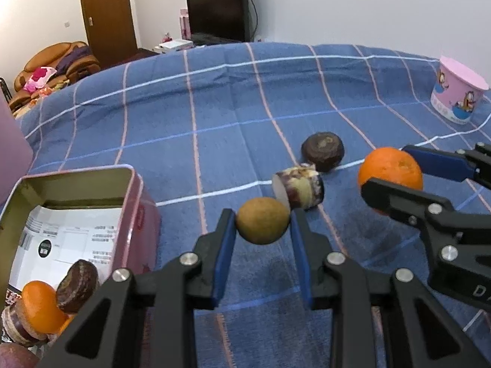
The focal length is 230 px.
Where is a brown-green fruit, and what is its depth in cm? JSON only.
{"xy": [261, 220], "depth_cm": 11.0}
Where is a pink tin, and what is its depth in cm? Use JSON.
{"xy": [453, 85], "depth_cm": 25.0}
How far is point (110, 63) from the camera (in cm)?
316.8
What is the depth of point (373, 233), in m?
0.15
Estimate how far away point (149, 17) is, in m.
2.69
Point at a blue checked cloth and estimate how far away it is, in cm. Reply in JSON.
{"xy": [205, 122], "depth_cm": 25.5}
